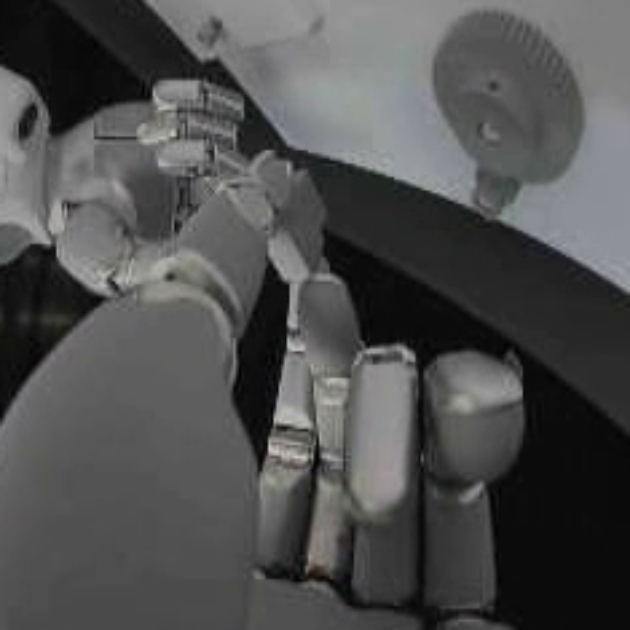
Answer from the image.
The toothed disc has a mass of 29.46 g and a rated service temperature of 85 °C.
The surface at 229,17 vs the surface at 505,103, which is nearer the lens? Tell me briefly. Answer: The surface at 505,103 is in front.
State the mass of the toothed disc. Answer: 29.46 g
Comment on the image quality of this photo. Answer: Dim, low-resolution and slightly blurry
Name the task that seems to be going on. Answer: Possibly a robot reaching to handle a gear
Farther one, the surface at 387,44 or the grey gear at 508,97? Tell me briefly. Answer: The surface at 387,44 is further away.
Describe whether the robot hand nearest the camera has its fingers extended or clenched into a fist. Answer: Its fingers are mostly extended rather than clenched into a fist.
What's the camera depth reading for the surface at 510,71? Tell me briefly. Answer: Close to 115 mm.
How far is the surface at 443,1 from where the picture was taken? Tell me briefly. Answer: Roughly 122 mm from the viewpoint.
